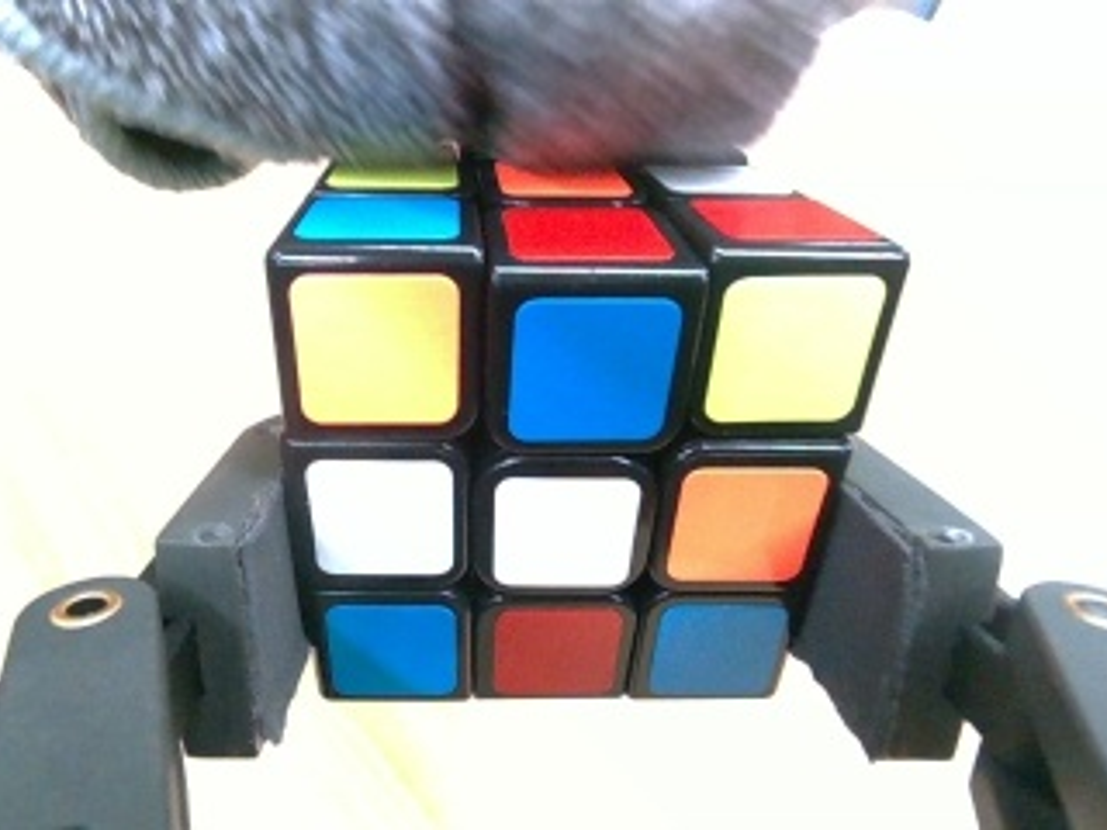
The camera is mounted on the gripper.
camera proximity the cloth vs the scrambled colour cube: the scrambled colour cube
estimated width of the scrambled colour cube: 5.6 centimeters
